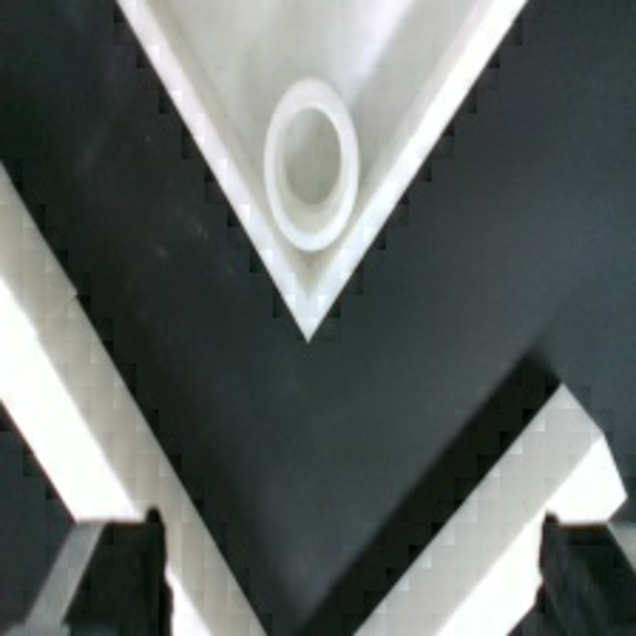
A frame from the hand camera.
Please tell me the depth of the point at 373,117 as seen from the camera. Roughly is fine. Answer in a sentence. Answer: The point at 373,117 appears at a camera distance of 0.18 m.
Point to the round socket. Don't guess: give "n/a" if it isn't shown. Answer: 308,157
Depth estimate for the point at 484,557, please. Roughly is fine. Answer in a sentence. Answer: The depth of the point at 484,557 is 0.19 m.
